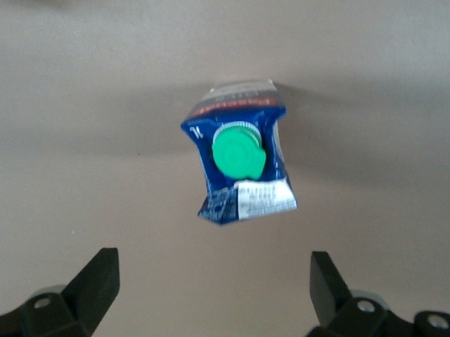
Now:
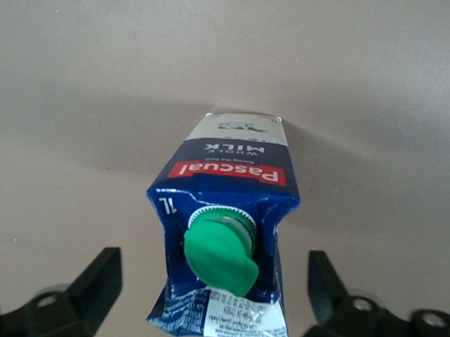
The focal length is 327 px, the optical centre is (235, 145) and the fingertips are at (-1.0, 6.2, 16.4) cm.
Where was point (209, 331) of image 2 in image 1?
[242, 214]
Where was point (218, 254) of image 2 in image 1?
[237, 153]
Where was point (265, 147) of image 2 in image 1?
[259, 92]
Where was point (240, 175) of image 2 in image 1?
[243, 105]
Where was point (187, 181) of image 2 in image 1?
[206, 115]
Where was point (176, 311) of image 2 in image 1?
[216, 204]
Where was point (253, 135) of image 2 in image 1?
[249, 89]
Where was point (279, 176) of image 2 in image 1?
[270, 101]
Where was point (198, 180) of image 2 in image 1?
[213, 113]
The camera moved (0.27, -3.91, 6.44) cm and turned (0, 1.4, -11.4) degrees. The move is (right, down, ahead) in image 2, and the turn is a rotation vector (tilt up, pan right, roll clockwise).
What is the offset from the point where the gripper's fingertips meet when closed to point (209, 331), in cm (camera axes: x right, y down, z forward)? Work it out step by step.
Same point in image 1: (242, 214)
Lens distortion: small
Corrected for the turn = (242, 214) rotated by (0, -1.4, 11.4) degrees = (220, 213)
Disparity in y = 213 - 331 = -118 px
Pixels from centre = 213 - 145 = 68 px
Depth = (focal length * move down - pixels from centre * move ahead) / disparity = (327 * (-3.91) - 68 * 6.44) / (-118) = (-1278.57 - 437.92) / (-118) = -1716.49 / (-118) = 14.5 cm
Right of the camera = (x - centre x) * depth / focal length = (209 - 235) * 14.5 / 327 = -1.2 cm
Down from the camera = (y - centre y) * depth / focal length = (331 - 145) * 14.5 / 327 = 8.2 cm
Offset = (right, down, depth) - fingertips = (-1.2, 8.2, 14.5) - (-1.0, 6.2, 16.4) = (-0.2, 2.0, -1.9) cm
Would the fingertips close on that exact spot? no
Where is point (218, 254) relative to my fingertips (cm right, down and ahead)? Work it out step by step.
Same point in image 1: (237, 153)
Lens distortion: small
Corrected for the turn = (237, 153) rotated by (0, -1.4, 11.4) degrees = (227, 152)
Disparity in y = 152 - 254 = -102 px
Pixels from centre = 152 - 145 = 7 px
Depth = (focal length * move down - pixels from centre * move ahead) / disparity = (327 * (-3.91) - 7 * 6.44) / (-102) = (-1278.57 - 45.08) / (-102) = -1323.65 / (-102) = 13.0 cm
Right of the camera = (x - centre x) * depth / focal length = (218 - 235) * 13.0 / 327 = -0.7 cm
Down from the camera = (y - centre y) * depth / focal length = (254 - 145) * 13.0 / 327 = 4.3 cm
Offset = (right, down, depth) - fingertips = (-0.7, 4.3, 13.0) - (-1.0, 6.2, 16.4) = (0.3, -1.9, -3.4) cm
Would the fingertips close on that exact spot? no
